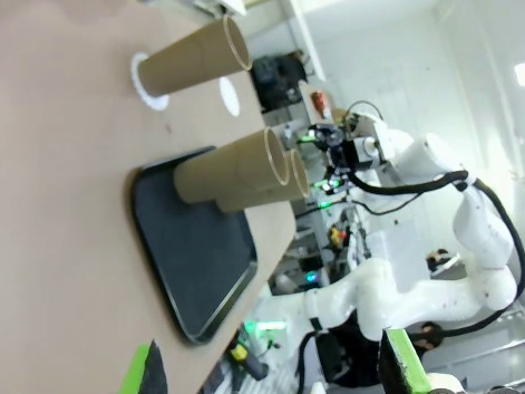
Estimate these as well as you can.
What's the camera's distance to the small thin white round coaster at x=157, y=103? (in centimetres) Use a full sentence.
Along the camera's viewing axis, the small thin white round coaster at x=157, y=103 is 62.6 centimetres out.
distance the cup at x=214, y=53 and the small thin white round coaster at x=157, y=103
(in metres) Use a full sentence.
In the real scene, the cup at x=214, y=53 and the small thin white round coaster at x=157, y=103 are separated by 0.139 metres, point to point.
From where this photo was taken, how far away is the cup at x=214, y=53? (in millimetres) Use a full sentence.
The distance from the camera to the cup at x=214, y=53 is 539 millimetres.
